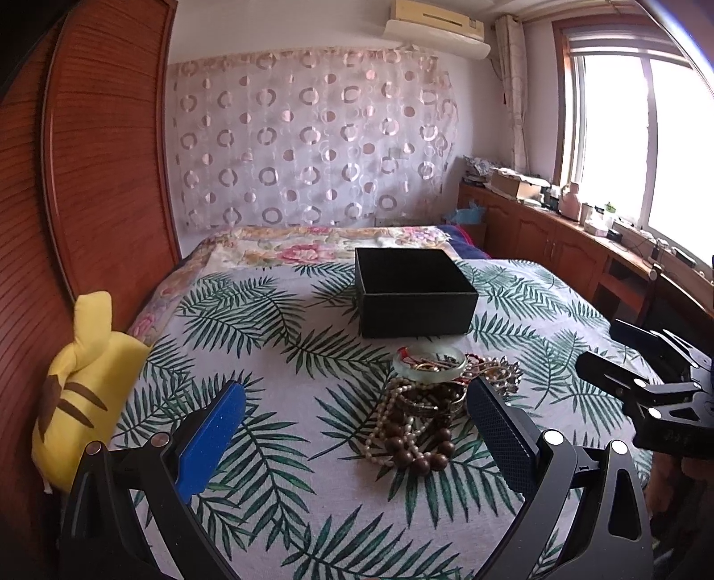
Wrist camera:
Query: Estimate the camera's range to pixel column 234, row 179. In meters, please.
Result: About 1.818 meters from the camera.
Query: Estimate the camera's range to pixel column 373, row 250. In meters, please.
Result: About 0.372 meters from the camera.
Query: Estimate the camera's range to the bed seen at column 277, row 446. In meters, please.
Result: About 0.187 meters from the camera.
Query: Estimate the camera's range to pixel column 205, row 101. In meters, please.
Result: About 1.416 meters from the camera.
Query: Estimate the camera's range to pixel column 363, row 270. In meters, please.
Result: About 0.379 meters from the camera.
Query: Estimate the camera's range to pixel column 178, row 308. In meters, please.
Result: About 0.336 meters from the camera.
